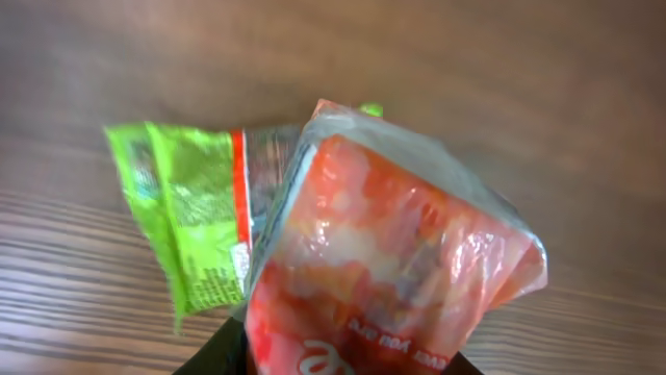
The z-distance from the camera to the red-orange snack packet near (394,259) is 6.1 cm.
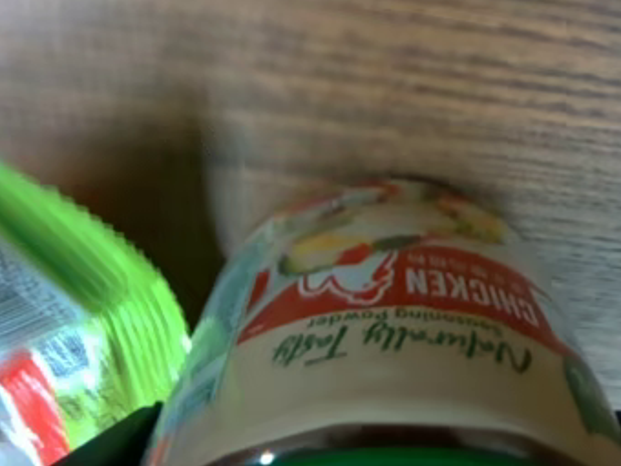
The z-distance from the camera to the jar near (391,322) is 7.2 cm.
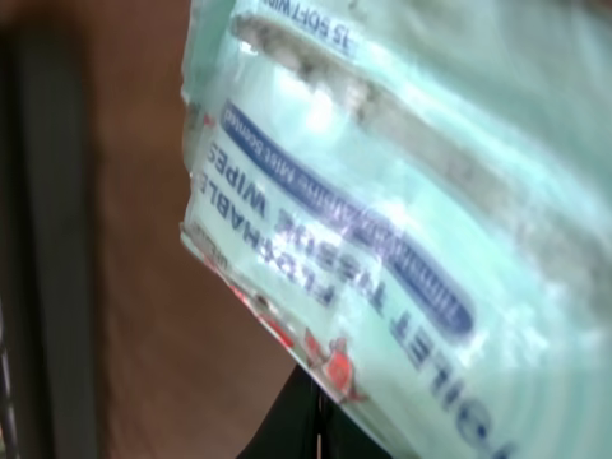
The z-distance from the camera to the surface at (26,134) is 20.8 cm.
